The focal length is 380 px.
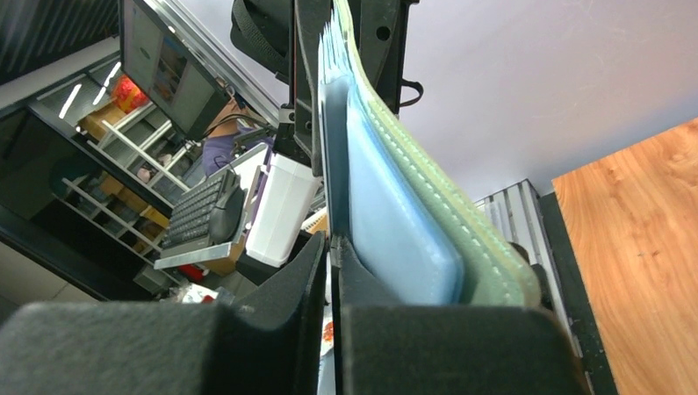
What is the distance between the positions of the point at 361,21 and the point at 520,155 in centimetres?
58.2

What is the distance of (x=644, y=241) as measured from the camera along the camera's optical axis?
0.492 meters

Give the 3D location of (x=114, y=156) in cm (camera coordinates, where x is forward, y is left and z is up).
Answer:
(395.3, 248.9, 43.4)

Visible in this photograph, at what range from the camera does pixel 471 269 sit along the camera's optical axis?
0.250 ft

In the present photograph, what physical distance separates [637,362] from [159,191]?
174.18 inches

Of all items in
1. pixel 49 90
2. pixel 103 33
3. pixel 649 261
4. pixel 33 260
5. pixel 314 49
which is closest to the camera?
pixel 314 49

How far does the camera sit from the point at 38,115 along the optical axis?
377.4cm

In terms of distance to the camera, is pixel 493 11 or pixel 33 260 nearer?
pixel 493 11

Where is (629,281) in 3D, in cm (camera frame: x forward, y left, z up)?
(47.1, -35.0, -10.4)

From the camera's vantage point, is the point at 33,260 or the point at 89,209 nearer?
the point at 33,260

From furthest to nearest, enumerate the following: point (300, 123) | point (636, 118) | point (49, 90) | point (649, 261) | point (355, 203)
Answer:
point (49, 90) → point (636, 118) → point (649, 261) → point (300, 123) → point (355, 203)

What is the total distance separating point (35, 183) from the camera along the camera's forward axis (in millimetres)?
3854

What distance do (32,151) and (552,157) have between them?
15.957 feet

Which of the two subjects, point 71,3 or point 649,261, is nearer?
point 649,261

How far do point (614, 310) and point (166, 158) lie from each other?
436.7cm

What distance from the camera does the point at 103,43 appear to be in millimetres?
4192

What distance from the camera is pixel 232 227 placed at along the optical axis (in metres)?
0.572

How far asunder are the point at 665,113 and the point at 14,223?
442.4cm

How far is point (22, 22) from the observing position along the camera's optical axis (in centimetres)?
311.2

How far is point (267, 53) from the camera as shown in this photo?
0.300m

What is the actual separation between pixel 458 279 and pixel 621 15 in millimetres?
637

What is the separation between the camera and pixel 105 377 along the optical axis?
0.098 ft

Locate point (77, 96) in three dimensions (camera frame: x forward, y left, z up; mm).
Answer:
(4028, 2953, 1104)
